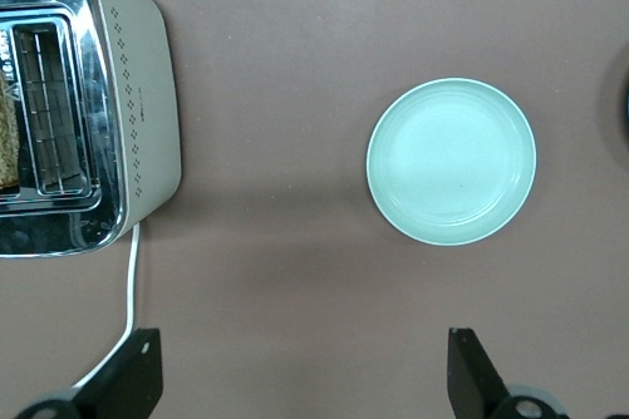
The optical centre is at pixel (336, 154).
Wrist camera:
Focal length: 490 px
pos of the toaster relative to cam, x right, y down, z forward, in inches (-8.1, -3.5, 15.1)
